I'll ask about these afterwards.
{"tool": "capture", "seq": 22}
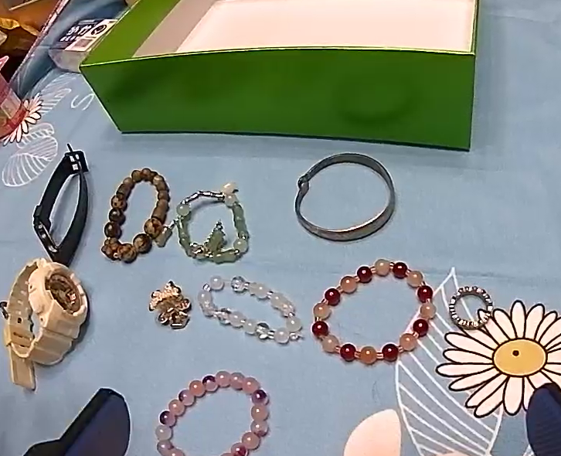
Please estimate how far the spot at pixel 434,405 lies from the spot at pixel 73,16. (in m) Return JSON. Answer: {"value_m": 0.533}
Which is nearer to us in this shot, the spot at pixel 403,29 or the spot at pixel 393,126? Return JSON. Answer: {"value": "spot at pixel 393,126"}
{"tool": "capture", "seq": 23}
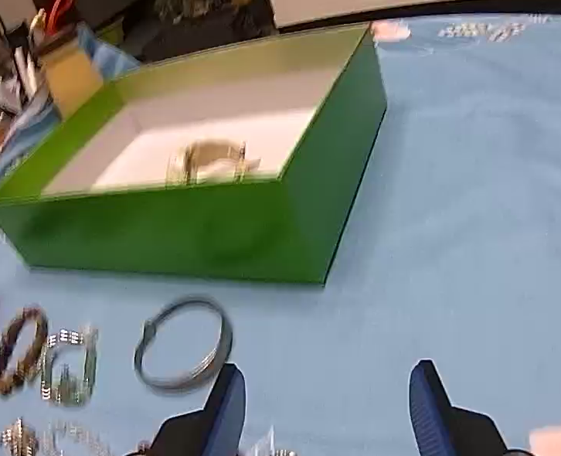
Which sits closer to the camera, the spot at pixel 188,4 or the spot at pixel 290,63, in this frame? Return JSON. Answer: {"value": "spot at pixel 290,63"}
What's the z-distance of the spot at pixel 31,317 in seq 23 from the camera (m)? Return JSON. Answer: {"value_m": 0.318}
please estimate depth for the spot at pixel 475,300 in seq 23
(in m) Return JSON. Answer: {"value_m": 0.216}
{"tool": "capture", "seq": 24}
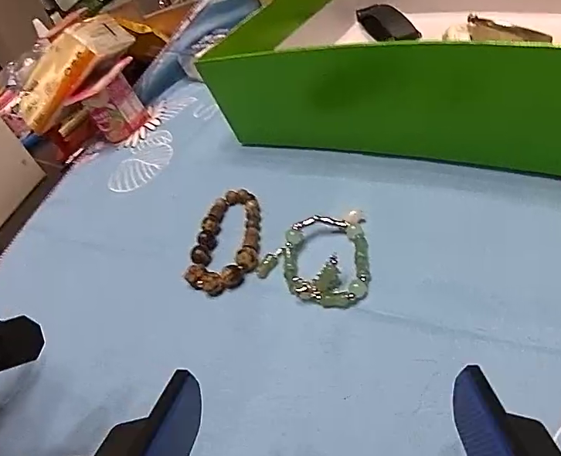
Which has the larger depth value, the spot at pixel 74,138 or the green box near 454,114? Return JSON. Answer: {"value": "spot at pixel 74,138"}
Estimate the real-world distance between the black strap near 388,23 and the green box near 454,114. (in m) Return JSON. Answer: {"value_m": 0.154}
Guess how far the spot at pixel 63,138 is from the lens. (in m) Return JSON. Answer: {"value_m": 0.519}
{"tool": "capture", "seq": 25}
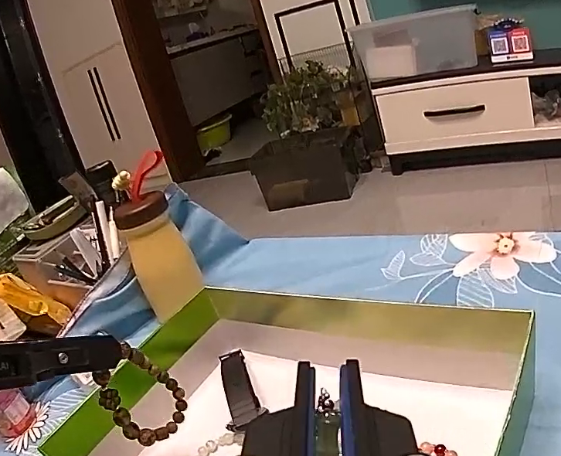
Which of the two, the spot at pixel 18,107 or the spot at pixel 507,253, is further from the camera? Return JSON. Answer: {"value": "spot at pixel 18,107"}
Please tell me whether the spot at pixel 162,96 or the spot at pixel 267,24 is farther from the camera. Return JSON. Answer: {"value": "spot at pixel 162,96"}
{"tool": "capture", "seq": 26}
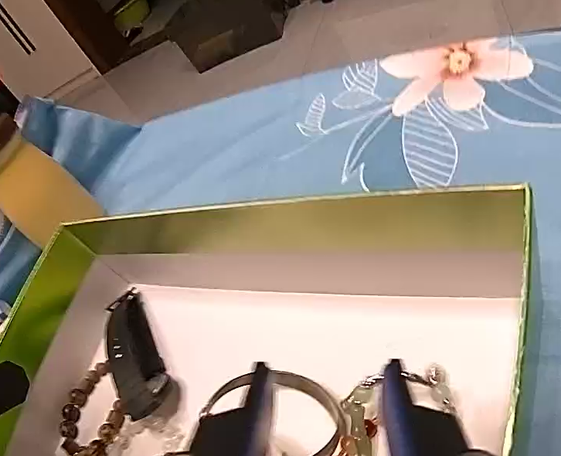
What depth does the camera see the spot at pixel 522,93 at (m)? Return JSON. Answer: {"value_m": 0.270}
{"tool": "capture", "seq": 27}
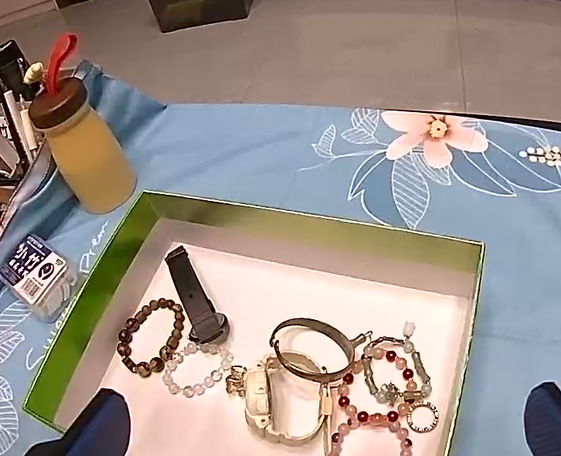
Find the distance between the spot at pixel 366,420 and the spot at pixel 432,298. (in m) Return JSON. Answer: {"value_m": 0.111}
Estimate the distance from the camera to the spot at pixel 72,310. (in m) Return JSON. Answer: {"value_m": 0.328}
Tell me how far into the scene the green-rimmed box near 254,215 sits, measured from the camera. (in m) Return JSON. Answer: {"value_m": 0.358}
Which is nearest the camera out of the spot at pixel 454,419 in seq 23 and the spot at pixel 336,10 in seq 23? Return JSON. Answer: {"value": "spot at pixel 454,419 in seq 23"}
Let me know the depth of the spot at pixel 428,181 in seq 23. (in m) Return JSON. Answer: {"value_m": 0.294}
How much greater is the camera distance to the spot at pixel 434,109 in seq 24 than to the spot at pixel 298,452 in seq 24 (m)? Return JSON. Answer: {"value_m": 0.052}
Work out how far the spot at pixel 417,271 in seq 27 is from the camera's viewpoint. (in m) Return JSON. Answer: {"value_m": 0.339}
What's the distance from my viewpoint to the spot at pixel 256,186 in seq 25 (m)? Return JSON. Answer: {"value_m": 2.371}
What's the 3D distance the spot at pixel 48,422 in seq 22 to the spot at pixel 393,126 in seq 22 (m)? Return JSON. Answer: {"value_m": 0.276}
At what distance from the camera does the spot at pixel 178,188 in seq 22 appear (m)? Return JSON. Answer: {"value_m": 0.320}
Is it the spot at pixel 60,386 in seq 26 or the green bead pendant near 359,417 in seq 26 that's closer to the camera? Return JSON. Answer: {"value": "green bead pendant near 359,417 in seq 26"}
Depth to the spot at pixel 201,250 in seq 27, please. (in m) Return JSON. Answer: {"value_m": 0.427}
